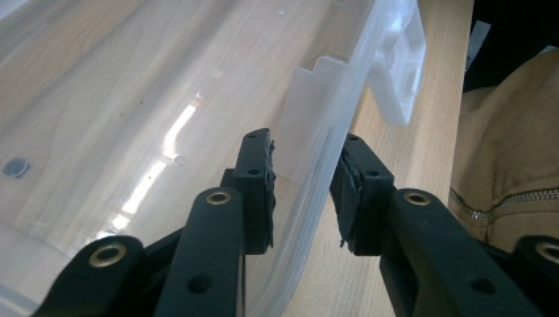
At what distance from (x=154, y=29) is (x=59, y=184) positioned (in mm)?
136

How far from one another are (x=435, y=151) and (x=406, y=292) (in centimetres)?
16.7

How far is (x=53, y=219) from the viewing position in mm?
155

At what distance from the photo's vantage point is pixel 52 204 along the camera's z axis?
6.26 inches

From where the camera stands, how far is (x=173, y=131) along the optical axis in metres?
0.188

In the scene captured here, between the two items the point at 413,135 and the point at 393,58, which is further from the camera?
the point at 413,135

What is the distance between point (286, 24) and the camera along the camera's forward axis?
0.814ft

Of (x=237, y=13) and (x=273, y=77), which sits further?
(x=237, y=13)

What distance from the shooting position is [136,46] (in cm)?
21.7

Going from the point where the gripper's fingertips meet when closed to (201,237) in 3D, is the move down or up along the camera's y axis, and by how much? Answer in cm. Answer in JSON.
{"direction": "down", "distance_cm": 2.2}

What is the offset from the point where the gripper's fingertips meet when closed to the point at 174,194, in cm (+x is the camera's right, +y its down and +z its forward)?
(-6.7, 2.6, 6.2)

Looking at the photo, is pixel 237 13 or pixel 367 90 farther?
pixel 237 13

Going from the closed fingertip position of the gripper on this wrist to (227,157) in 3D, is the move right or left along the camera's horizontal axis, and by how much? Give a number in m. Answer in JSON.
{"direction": "left", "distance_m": 0.038}

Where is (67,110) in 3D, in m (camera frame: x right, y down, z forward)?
(-0.139, -0.032, 0.186)

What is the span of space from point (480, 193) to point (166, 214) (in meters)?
0.216

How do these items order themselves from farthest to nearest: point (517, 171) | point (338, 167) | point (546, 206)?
point (517, 171) → point (546, 206) → point (338, 167)

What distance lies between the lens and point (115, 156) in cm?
17.6

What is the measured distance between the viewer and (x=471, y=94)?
0.910ft

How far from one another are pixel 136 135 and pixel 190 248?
0.149 metres

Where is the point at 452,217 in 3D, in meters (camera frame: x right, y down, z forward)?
(0.041, 0.014, 0.067)

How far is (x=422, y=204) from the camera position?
72 mm

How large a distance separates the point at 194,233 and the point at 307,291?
11.3 cm

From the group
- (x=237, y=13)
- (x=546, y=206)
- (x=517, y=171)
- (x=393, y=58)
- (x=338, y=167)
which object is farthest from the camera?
(x=237, y=13)

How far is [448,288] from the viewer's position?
0.159 ft

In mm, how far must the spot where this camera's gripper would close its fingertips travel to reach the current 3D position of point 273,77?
126

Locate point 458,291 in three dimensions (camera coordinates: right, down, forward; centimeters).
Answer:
(3.0, 2.2, 4.8)

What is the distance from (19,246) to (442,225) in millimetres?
194
